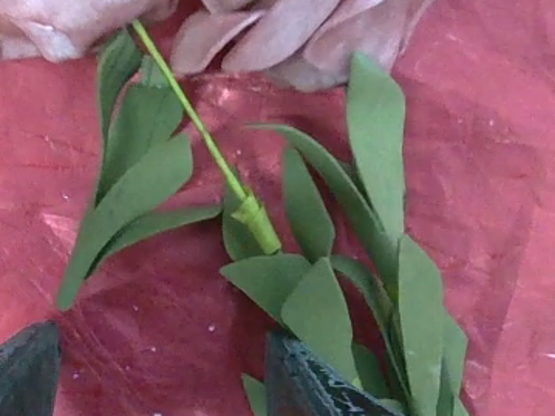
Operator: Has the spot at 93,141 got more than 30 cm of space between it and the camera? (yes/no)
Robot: no
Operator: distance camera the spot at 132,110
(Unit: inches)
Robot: 5.3 in
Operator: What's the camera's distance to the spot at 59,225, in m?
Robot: 0.143 m
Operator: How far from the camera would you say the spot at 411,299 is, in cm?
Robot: 13.9 cm
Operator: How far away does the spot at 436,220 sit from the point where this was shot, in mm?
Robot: 154 mm
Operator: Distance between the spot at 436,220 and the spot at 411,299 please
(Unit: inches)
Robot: 0.9 in
